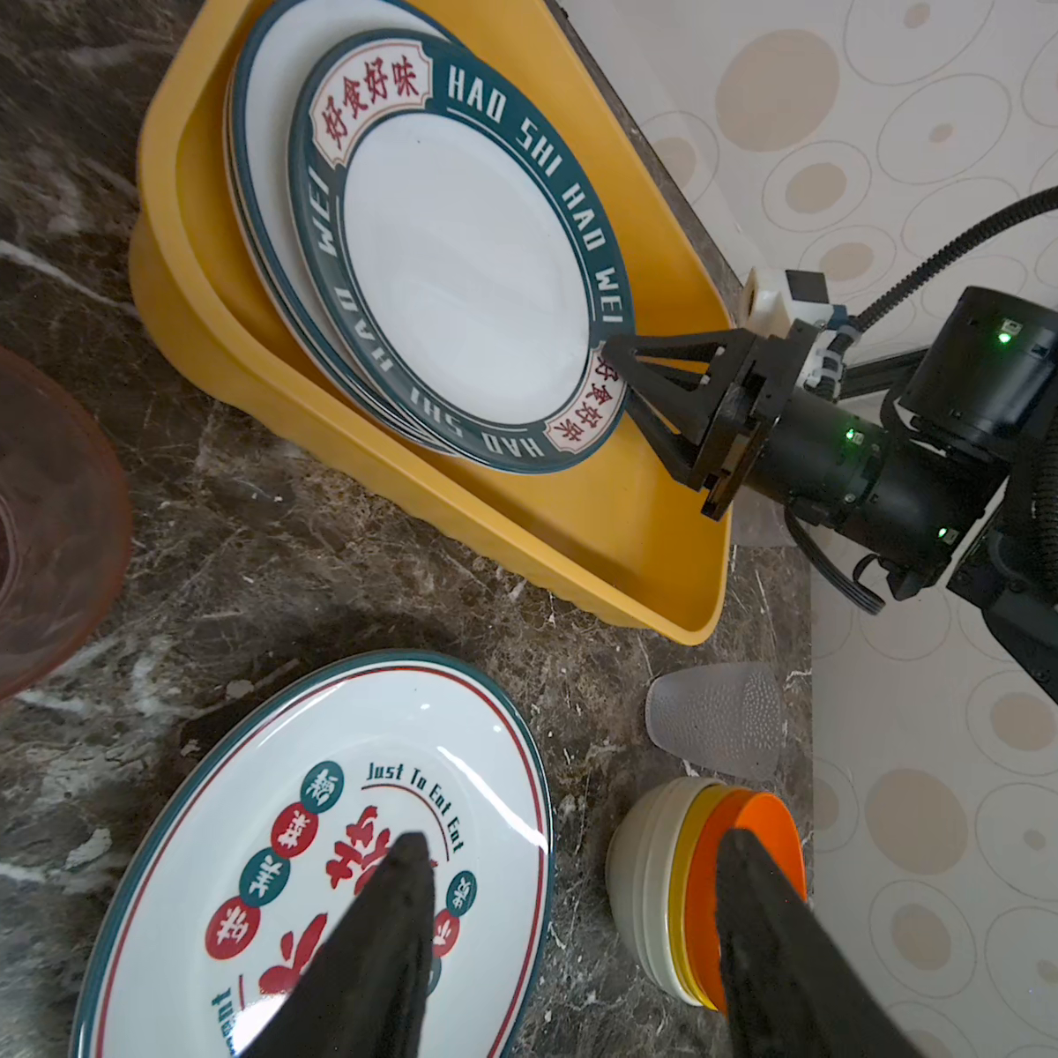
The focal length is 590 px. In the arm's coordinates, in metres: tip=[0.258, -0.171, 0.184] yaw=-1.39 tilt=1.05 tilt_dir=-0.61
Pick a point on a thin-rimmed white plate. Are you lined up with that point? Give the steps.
Thin-rimmed white plate: at (388, 747)
Going straight down, the gripper lands at: (154, 758)
Gap right in the picture ~ 0.087 m
Gap up in the picture ~ -0.006 m
Picture right, in the arm's axes = (cos(yaw), sin(yaw)) = (cos(-1.39), sin(-1.39)) = (0.180, -0.984)
Picture up, in the arm's axes = (-sin(yaw), cos(yaw)) = (0.984, 0.180)
Move = gap right * picture right + gap up * picture up = 0.087 * (0.180, -0.984) + (-0.006) * (0.984, 0.180) = (0.010, -0.087) m
Target = tip + move = (0.258, -0.171) + (0.010, -0.087) = (0.268, -0.258) m
Distance to move = sqrt(0.010**2 + (-0.087)**2) = 0.088 m
Lined up (within 0.02 m)? 0.088 >= 0.02, so no
